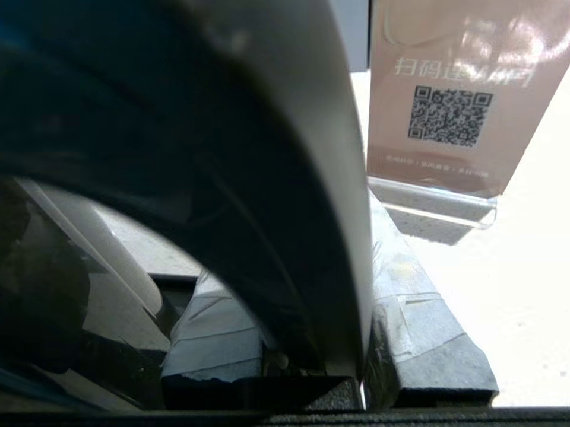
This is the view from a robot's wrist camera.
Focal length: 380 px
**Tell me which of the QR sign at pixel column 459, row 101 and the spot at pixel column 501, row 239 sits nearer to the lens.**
QR sign at pixel column 459, row 101

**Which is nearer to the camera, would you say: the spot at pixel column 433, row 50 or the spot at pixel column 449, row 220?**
spot at pixel column 433, row 50

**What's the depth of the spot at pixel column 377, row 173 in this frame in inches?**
12.0

